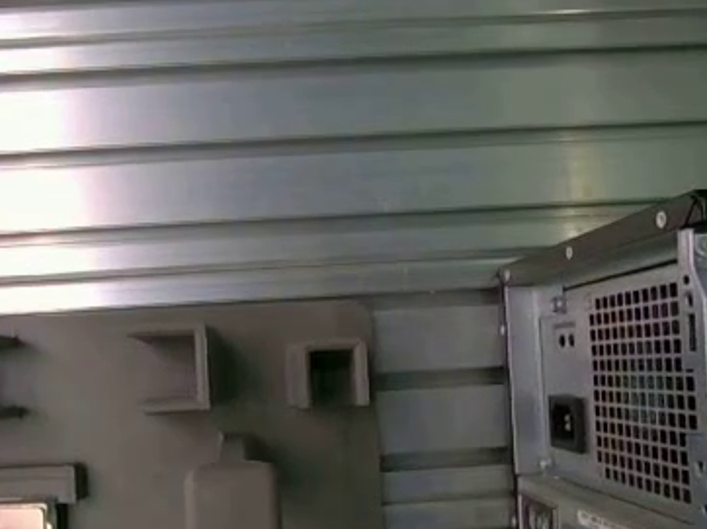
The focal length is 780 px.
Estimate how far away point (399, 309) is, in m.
0.386
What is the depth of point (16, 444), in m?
0.374
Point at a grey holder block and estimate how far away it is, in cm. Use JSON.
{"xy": [329, 371], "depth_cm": 36.6}
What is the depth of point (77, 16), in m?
0.388
